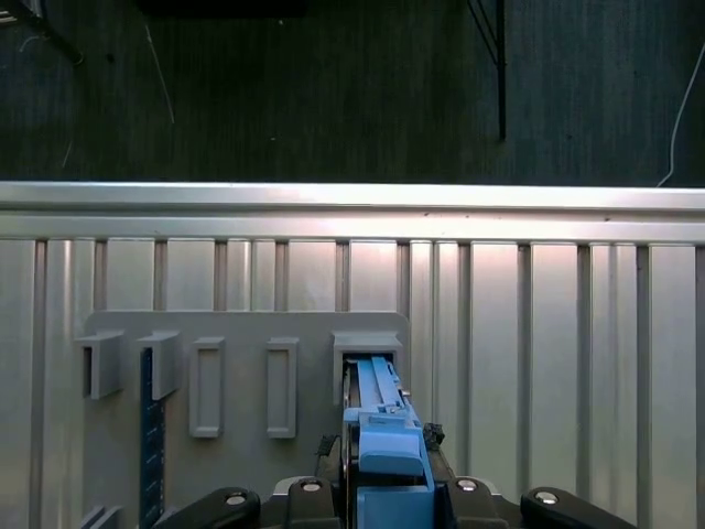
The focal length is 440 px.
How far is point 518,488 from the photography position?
0.926 feet

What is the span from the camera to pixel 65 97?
1.116 meters

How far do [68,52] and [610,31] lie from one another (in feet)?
4.582

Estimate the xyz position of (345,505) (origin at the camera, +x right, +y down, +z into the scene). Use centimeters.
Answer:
(-0.2, 6.7, 12.3)

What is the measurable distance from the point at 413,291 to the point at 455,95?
3.226ft

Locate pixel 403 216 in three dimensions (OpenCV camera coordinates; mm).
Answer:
(34, -35, 287)

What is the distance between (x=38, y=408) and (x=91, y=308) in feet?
0.243

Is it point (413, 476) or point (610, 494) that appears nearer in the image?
point (413, 476)

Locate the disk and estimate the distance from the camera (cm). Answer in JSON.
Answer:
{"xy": [380, 402], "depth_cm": 17.3}

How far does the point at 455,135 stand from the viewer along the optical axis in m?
1.118

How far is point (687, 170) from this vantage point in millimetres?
1128

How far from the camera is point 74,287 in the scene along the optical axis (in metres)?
0.282

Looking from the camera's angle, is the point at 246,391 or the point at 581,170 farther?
the point at 581,170

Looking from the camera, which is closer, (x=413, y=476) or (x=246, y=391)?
(x=413, y=476)

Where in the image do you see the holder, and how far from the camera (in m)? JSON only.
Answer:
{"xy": [243, 332], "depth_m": 0.274}

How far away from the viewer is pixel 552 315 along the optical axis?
0.937ft

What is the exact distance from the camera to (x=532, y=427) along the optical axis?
28.3 cm

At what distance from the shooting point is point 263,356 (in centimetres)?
27.3

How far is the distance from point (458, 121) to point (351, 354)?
3.310ft
